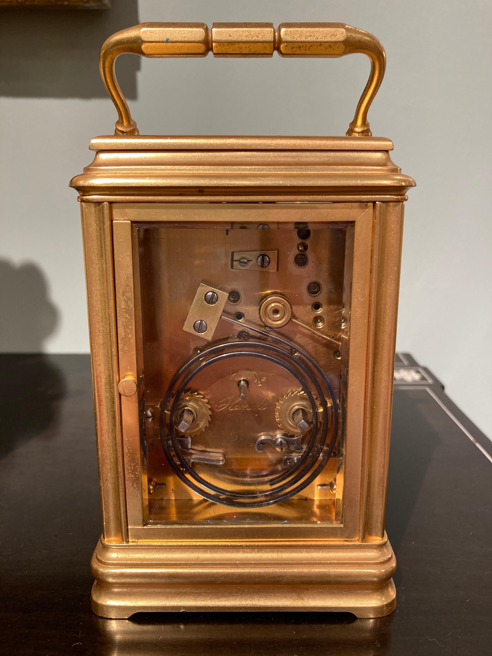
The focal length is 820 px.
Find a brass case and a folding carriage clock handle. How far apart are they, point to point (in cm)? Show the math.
Brass case: at (116, 359), depth ≈ 25.5 cm
Folding carriage clock handle: at (242, 48), depth ≈ 24.5 cm
Offset across the image ≈ 10.2 cm
Depth offset = 25.5 − 24.5 = 1.0 cm
Straight-line distance = √(offset across the image² + depth offset²) = √(10.2² + 1.0²) = 10.2 cm
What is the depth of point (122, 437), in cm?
26.0
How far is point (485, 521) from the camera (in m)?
0.313
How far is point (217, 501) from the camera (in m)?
0.272
